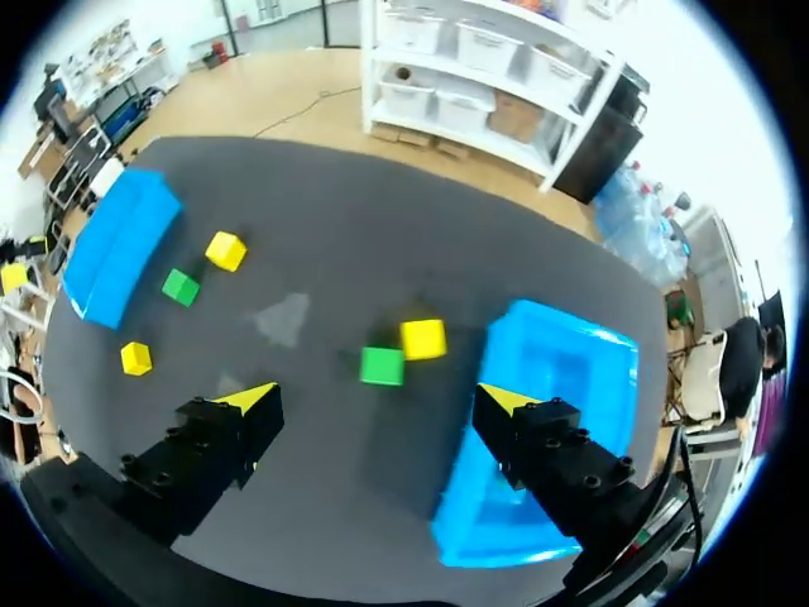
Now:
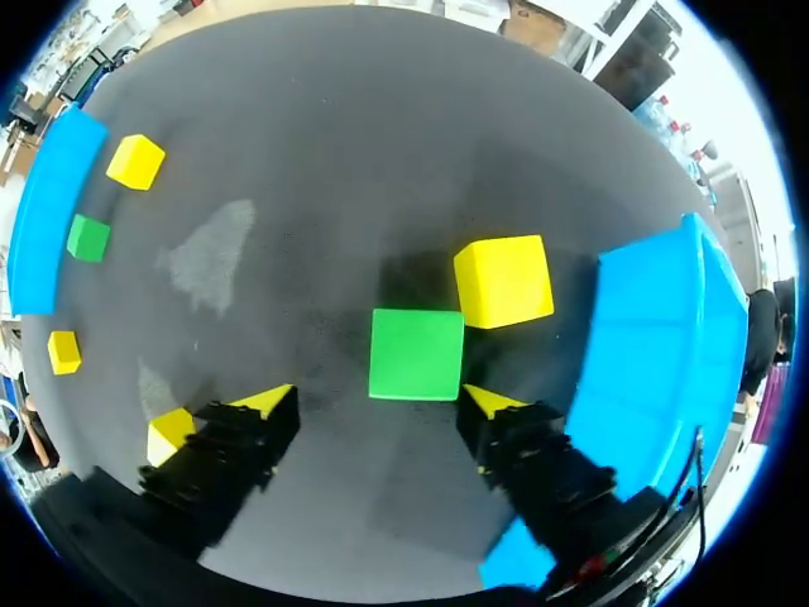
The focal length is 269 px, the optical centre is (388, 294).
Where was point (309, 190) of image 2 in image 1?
[339, 294]
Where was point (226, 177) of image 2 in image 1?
[293, 278]
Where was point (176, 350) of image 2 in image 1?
[254, 366]
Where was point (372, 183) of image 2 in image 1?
[369, 293]
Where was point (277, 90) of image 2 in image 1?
[319, 226]
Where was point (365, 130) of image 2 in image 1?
[367, 264]
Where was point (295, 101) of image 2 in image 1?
[330, 238]
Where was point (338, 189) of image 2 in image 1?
[353, 295]
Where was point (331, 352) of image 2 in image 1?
[346, 370]
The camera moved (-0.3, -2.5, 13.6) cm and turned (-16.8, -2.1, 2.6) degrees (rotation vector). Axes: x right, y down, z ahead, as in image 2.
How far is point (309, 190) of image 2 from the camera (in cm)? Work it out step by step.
Same point in image 1: (339, 294)
Lens distortion: too large to triangulate
Depth by eye ≈ 11.5 cm
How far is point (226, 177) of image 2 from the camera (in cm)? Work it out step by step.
Same point in image 1: (293, 278)
Lens distortion: too large to triangulate
Depth by eye ≈ 11.6 cm
